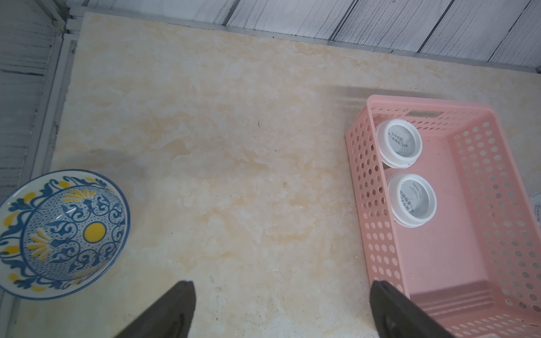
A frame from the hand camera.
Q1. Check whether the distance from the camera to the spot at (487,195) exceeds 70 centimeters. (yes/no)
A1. No.

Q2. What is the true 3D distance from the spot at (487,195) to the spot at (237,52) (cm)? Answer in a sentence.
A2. The distance from the spot at (487,195) to the spot at (237,52) is 50.2 centimeters.

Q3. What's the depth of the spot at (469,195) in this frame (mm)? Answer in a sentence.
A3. The distance between the lens and the spot at (469,195) is 351 millimeters.

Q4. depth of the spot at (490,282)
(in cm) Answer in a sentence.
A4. Seen from the camera, the spot at (490,282) lies at a depth of 32.5 centimeters.

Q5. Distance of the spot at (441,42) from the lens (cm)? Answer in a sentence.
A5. In camera coordinates, the spot at (441,42) has a depth of 44.9 centimeters.

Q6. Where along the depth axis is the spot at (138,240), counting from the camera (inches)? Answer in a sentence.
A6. Seen from the camera, the spot at (138,240) lies at a depth of 9.7 inches.

